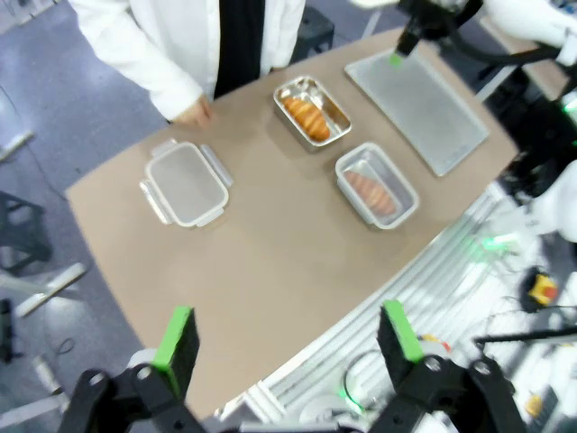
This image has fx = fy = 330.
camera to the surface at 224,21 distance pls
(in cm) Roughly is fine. 61 centimetres, roughly.
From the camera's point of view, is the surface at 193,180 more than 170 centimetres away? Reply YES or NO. NO.
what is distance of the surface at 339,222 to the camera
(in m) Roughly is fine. 0.73 metres.
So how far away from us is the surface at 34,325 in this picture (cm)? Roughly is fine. Roughly 125 centimetres from the viewpoint.
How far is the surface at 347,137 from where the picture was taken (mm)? Estimated at 797 millimetres.
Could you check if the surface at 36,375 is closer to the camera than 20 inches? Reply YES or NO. NO.
